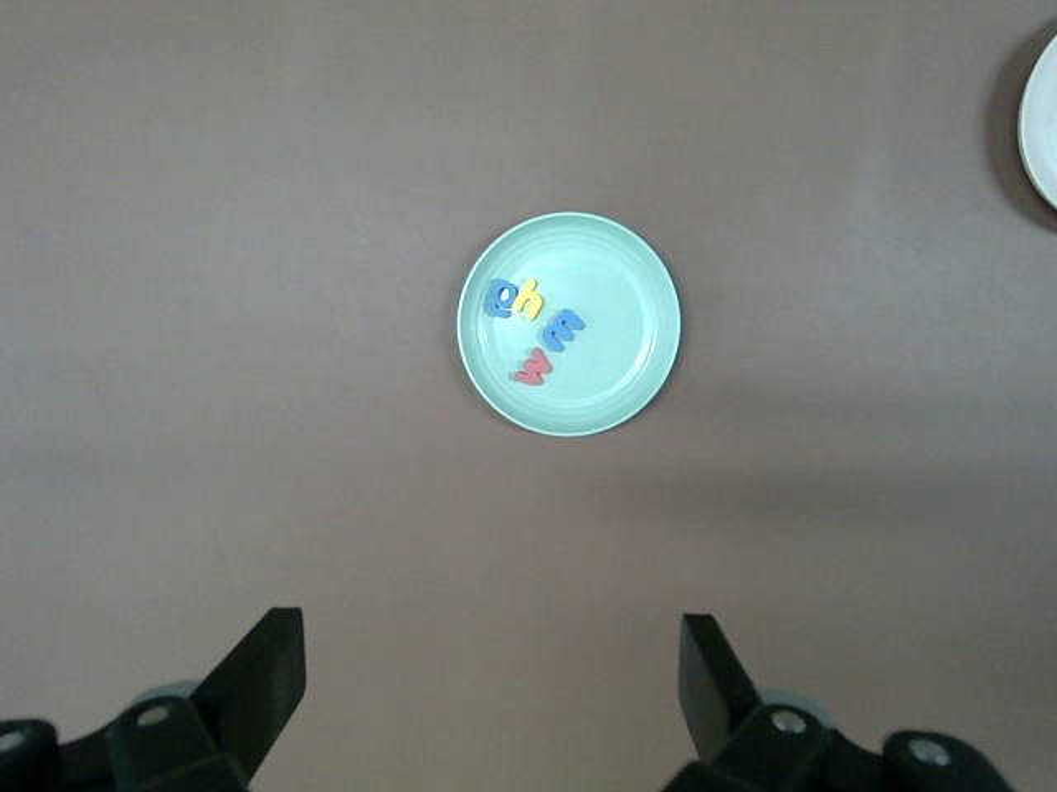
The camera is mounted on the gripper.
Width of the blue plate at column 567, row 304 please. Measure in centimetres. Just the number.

19.9

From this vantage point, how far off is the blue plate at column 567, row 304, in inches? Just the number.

23.3

